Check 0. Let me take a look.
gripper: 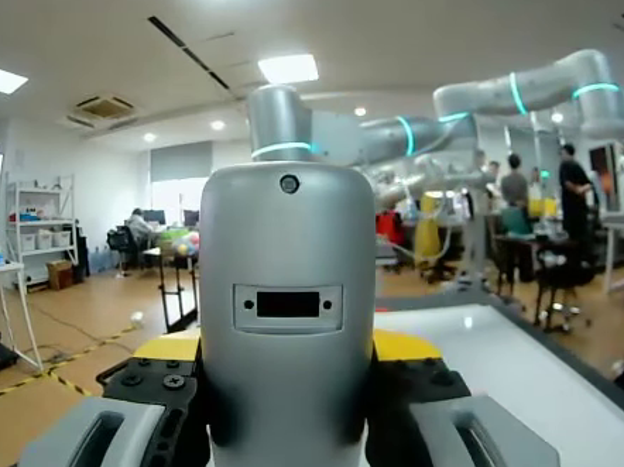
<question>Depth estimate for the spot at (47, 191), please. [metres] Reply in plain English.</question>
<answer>About 3.16 m.</answer>
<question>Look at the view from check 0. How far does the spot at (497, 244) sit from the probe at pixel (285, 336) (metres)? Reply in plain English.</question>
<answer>~2.63 m</answer>
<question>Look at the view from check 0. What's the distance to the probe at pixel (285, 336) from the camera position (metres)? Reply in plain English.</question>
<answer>I'd estimate 0.07 m.</answer>
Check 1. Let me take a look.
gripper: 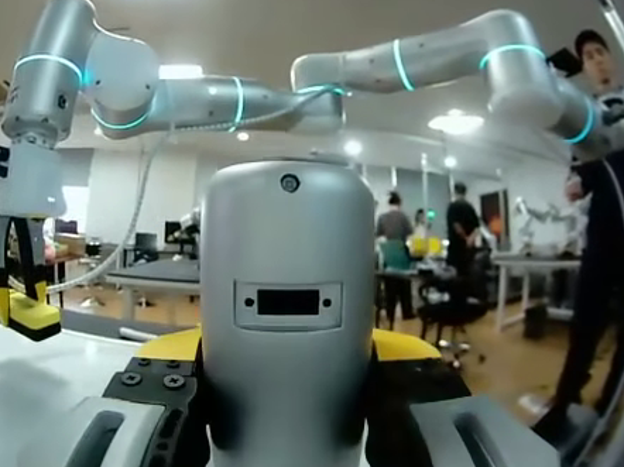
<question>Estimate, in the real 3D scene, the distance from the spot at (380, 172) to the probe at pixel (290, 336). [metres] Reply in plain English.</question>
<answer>approx 4.78 m</answer>
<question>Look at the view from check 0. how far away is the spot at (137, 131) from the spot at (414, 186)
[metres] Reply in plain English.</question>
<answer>~4.56 m</answer>
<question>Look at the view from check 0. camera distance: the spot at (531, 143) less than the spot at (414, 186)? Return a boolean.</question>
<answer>False</answer>
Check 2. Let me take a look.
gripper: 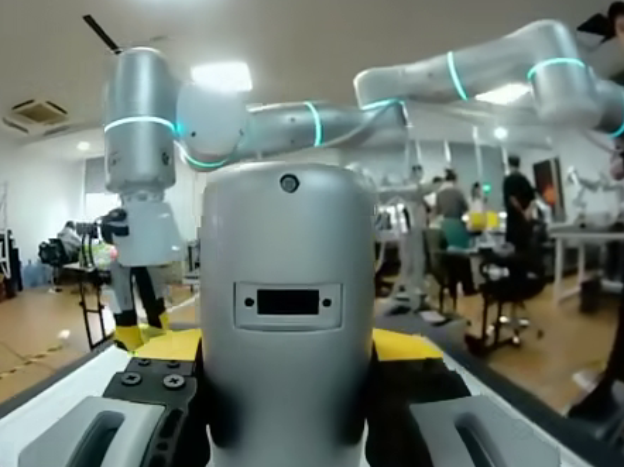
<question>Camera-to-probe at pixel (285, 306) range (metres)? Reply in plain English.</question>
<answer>0.07 m, roughly.</answer>
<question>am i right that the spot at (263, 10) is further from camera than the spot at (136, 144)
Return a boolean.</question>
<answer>True</answer>
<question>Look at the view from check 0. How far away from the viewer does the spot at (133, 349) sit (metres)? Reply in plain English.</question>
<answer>Roughly 1.88 m.</answer>
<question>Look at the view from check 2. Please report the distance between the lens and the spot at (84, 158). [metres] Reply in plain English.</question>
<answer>4.39 m from the camera.</answer>
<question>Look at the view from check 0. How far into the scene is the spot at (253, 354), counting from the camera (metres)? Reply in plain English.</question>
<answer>Close to 0.07 m.</answer>
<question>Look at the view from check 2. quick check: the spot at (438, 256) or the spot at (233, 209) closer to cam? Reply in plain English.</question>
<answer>The spot at (233, 209).</answer>
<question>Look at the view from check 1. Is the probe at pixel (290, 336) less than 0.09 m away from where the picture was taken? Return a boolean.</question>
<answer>True</answer>
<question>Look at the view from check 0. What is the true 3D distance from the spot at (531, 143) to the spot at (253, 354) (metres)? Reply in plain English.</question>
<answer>Just about 5.15 m.</answer>
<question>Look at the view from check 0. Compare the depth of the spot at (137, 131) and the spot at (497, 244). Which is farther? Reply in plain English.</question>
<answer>Looks like the spot at (137, 131).</answer>
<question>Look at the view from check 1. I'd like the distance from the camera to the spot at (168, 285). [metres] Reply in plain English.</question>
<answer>It's about 1.22 m away.</answer>
